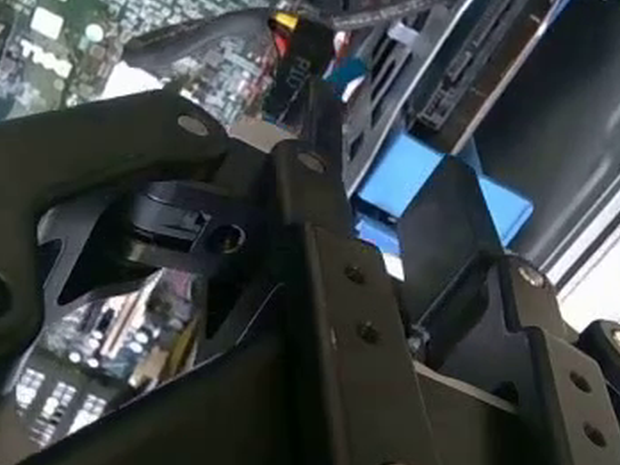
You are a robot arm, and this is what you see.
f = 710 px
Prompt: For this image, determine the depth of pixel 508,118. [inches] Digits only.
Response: 12.2

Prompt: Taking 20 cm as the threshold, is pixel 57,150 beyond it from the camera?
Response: Nope.

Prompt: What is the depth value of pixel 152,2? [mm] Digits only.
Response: 338

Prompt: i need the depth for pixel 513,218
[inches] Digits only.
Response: 8.9

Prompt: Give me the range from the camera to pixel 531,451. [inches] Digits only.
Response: 3.4

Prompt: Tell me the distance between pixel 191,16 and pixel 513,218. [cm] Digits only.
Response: 19.5

